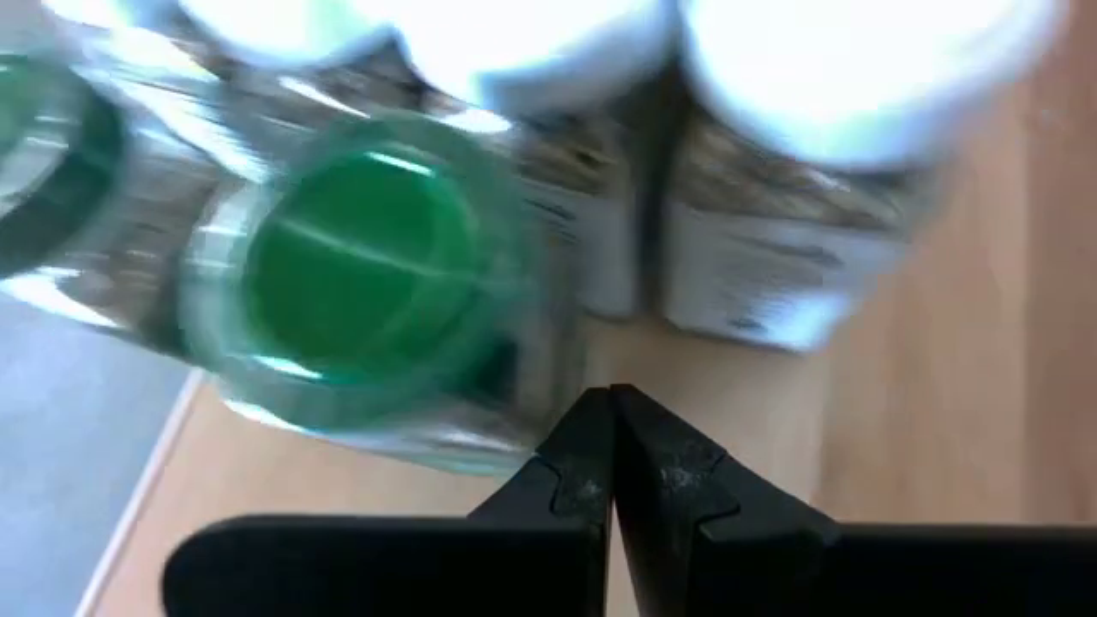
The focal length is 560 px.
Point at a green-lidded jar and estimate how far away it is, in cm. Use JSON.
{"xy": [379, 307], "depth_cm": 7.8}
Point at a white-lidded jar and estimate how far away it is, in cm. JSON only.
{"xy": [527, 65], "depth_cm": 8.1}
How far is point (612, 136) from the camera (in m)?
0.095
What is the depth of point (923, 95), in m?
0.068
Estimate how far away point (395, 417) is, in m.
0.077
